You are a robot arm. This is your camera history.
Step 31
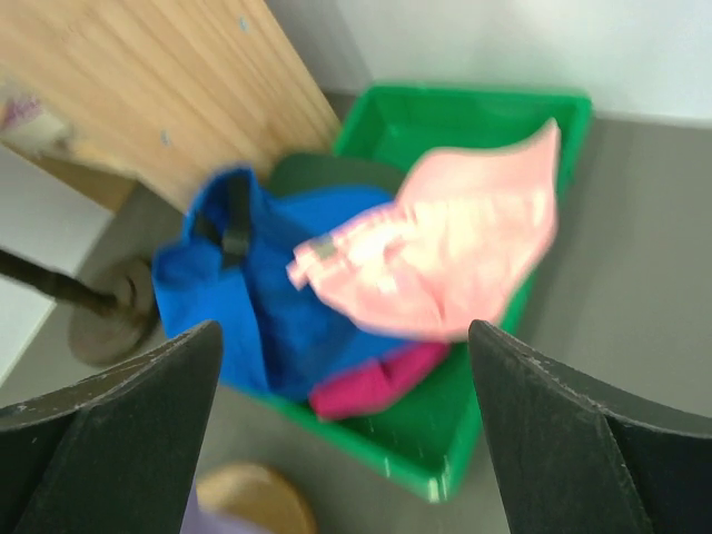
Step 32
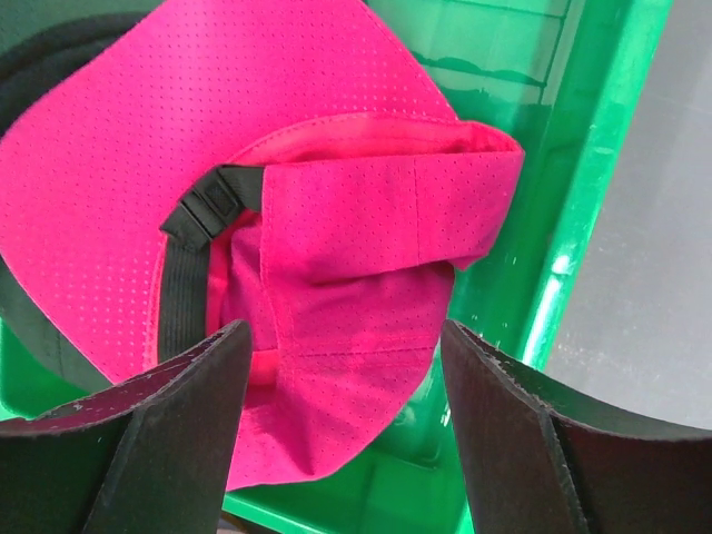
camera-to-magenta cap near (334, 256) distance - 17.8 cm
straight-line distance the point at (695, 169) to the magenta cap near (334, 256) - 16.0 cm
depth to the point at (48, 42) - 17.7 cm
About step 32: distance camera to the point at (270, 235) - 18.3 cm
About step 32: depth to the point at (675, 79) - 18.1 cm
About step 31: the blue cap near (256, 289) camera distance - 38.3 cm
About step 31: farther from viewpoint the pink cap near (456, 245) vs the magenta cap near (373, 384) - The pink cap
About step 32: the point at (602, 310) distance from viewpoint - 20.5 cm
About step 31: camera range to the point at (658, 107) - 41.1 cm
